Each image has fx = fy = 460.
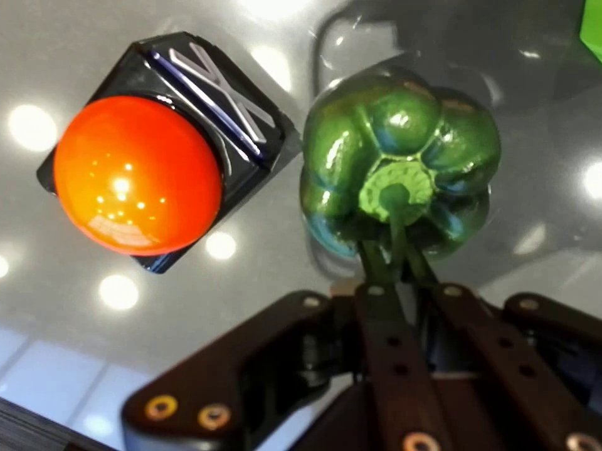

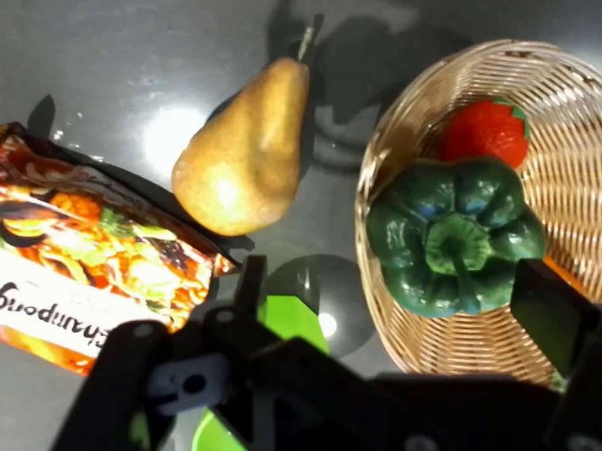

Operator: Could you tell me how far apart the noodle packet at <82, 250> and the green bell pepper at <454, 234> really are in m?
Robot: 0.213
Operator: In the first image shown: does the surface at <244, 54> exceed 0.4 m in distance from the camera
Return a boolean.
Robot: false
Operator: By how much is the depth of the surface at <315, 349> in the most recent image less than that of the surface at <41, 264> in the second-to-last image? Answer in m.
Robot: 0.305
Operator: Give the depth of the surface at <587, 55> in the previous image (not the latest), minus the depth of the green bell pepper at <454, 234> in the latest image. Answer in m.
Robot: 0.071
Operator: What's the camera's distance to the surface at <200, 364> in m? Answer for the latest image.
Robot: 0.112
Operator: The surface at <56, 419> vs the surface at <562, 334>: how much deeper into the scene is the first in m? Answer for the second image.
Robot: 0.246
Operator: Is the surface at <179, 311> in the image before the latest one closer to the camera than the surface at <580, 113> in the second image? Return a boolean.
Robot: false
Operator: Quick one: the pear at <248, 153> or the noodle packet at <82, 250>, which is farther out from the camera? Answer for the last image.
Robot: noodle packet
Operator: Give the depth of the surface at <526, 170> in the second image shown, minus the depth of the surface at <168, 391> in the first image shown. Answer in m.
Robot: 0.213
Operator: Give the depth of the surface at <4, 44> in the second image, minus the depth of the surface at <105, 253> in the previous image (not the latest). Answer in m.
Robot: -0.121
